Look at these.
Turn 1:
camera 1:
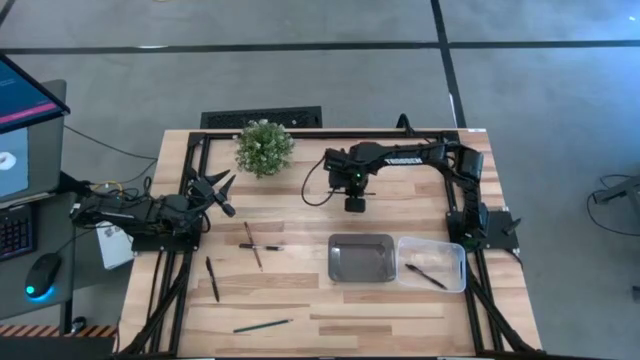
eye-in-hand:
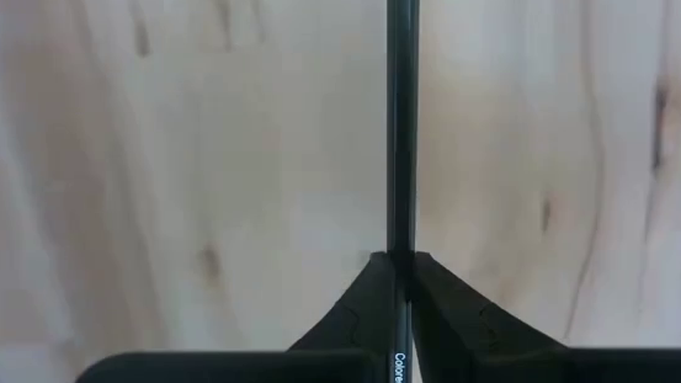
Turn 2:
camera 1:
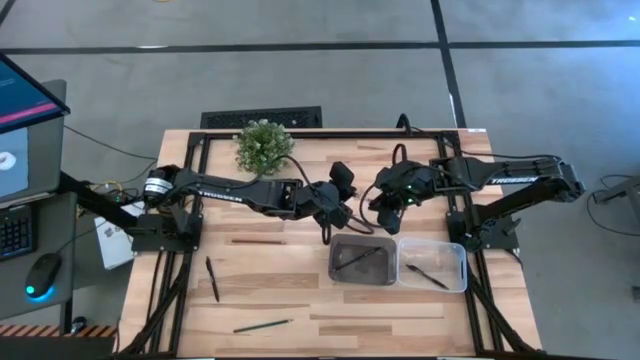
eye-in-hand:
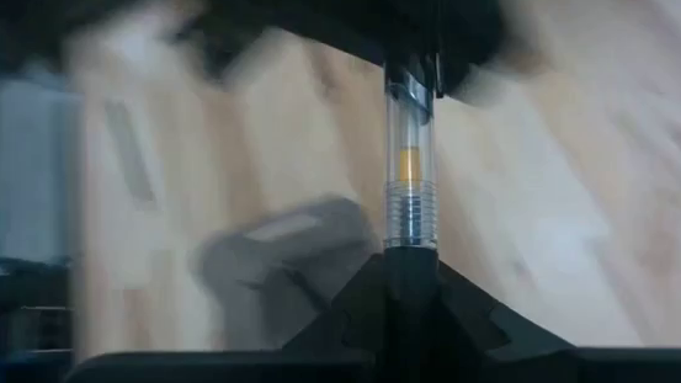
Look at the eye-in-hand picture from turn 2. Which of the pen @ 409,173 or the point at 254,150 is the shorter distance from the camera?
The pen @ 409,173.
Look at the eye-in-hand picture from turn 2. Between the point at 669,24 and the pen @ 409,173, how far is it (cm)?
38.2 centimetres.
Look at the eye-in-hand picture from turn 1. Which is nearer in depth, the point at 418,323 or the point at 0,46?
The point at 418,323.
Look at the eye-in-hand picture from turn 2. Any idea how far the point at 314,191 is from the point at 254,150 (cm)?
8.8 centimetres.
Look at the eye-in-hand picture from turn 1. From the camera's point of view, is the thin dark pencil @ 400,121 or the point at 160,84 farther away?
The point at 160,84.
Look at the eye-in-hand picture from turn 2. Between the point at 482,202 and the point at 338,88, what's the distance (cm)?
19.0 centimetres.
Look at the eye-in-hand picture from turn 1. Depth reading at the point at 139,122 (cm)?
13.5 centimetres.
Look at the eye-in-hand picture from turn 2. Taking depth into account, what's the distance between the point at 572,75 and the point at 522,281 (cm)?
18.7 centimetres.
